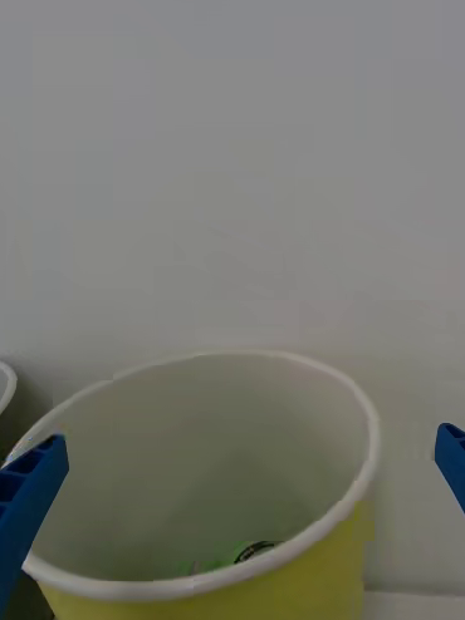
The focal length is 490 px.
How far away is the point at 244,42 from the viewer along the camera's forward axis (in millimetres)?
290

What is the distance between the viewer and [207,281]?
1.149 ft

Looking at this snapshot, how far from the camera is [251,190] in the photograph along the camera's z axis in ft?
1.052

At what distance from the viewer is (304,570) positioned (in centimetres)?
20.4

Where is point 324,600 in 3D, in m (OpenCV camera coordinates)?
(0.043, 0.135, 0.228)

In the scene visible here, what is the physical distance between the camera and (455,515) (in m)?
0.383

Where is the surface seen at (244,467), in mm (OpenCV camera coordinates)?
(9, 120, 379)

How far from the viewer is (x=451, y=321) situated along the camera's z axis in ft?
1.065

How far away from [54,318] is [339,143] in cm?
24.8

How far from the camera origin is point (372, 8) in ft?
0.883

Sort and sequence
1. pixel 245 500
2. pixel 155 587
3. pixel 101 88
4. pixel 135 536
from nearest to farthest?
1. pixel 155 587
2. pixel 101 88
3. pixel 135 536
4. pixel 245 500

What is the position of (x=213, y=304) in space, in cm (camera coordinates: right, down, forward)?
(-1.4, -0.4, 35.6)

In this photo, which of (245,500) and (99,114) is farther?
(245,500)

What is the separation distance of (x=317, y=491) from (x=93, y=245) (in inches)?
9.41

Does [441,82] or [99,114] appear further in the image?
[99,114]

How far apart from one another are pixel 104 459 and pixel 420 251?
24.8 cm

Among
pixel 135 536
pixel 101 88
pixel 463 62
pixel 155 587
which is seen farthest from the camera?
pixel 135 536

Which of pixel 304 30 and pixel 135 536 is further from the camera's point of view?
pixel 135 536

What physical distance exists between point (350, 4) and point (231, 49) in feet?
0.236

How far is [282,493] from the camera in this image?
1.239ft

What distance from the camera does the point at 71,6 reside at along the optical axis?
0.304 metres

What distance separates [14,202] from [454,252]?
30.6cm

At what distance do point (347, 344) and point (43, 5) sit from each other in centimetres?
29.7
